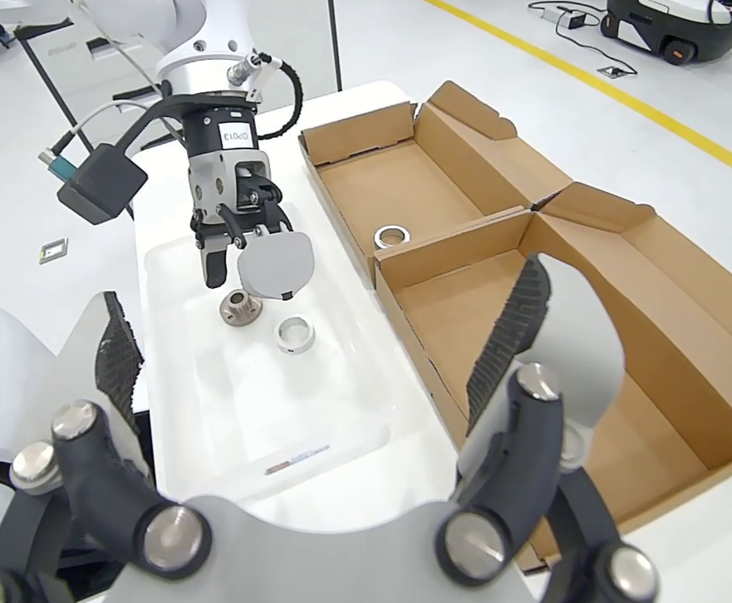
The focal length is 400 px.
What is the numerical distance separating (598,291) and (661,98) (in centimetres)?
215.9

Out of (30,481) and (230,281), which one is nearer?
(30,481)

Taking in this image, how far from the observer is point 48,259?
1.520 metres

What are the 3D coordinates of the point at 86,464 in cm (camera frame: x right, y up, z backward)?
(-4.7, -2.7, -6.4)

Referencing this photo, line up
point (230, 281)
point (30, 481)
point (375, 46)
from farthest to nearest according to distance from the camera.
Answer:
point (375, 46) > point (230, 281) > point (30, 481)

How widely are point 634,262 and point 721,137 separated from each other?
6.004ft

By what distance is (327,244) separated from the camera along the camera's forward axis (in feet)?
1.895

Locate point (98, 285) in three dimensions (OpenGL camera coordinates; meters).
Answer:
(-1.014, 0.058, -1.419)

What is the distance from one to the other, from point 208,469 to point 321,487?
11.7 cm

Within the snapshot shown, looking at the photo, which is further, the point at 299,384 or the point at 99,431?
the point at 299,384

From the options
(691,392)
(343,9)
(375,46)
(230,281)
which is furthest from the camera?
(343,9)

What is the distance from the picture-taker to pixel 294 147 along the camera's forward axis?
0.726 metres

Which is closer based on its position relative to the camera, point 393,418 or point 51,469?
point 51,469

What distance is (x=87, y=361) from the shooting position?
3.40 inches

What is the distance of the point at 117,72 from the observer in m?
0.877

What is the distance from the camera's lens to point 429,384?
0.423 meters

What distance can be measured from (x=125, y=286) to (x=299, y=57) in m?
1.013

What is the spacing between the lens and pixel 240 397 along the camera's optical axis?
0.451 m

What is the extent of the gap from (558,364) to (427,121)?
2.248 feet

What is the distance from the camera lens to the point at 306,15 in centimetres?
95.7

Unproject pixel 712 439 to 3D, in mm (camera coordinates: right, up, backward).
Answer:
(313, -125, -377)

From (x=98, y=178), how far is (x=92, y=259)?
63.36 inches

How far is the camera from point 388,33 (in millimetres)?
2592
